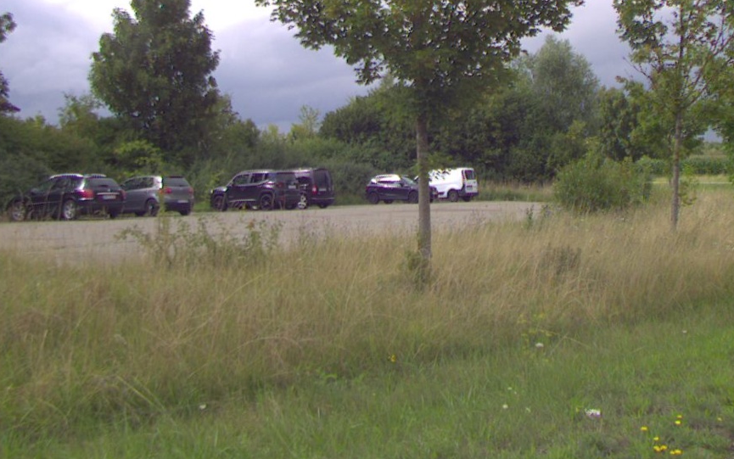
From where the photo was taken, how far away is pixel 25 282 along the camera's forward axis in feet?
29.9

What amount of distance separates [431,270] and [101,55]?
122 feet

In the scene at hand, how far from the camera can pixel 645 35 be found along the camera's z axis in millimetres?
16183

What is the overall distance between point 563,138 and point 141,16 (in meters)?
27.9

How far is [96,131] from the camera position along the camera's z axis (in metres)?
41.1

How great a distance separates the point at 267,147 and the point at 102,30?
33.1ft

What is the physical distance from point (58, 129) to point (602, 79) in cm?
3743

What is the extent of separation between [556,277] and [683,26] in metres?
8.87

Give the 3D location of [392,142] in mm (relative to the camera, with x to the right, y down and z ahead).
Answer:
(1672, -5551, 54929)

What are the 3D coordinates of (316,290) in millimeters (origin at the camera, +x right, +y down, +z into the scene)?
(-580, 660, 9684)

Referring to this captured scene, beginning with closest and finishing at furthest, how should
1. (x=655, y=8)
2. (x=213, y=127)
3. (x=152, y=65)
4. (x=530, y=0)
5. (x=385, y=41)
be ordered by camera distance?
1. (x=385, y=41)
2. (x=530, y=0)
3. (x=655, y=8)
4. (x=152, y=65)
5. (x=213, y=127)

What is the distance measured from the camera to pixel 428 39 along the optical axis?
31.6 feet

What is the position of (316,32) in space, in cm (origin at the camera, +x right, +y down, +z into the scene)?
(-61, -232, 1012)

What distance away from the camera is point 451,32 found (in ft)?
31.9

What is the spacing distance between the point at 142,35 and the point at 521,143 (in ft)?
83.9

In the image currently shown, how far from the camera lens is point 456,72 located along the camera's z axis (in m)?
9.79

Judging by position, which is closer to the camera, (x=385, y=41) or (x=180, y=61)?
(x=385, y=41)

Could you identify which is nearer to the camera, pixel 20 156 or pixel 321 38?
pixel 321 38

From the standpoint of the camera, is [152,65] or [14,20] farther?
[152,65]

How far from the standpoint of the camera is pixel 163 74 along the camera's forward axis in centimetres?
4175

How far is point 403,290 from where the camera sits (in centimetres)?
912

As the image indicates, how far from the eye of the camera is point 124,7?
4347 centimetres

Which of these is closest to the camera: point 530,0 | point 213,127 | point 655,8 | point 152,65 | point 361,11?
point 361,11
